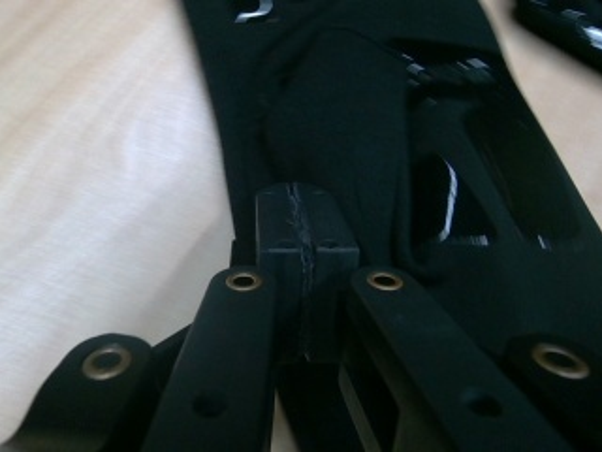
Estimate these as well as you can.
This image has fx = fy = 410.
Q1. From the camera, how far is point (142, 93)? Round it. Use a full sentence.
A1. Looking through the camera, point (142, 93) is about 13 cm away.

Q2. Could you figure out which of point (303, 343) and point (587, 119) is farther away? Use a full sentence.
A2. Between point (303, 343) and point (587, 119), the one lying at greater depth is point (587, 119).

Q3. What's the camera depth reading for point (23, 121)? Round it. Use a full sentence.
A3. The camera sees point (23, 121) at a depth of 12 cm.

Q4. Let me know the depth of point (239, 96). Round it. Use a full sentence.
A4. Point (239, 96) appears at a camera distance of 12 cm.

Q5. If you stretched a string from point (239, 96) straight to point (142, 93), how long would it be? Round it. Use a full sentence.
A5. As the crow flies, point (239, 96) to point (142, 93) is 3 cm.

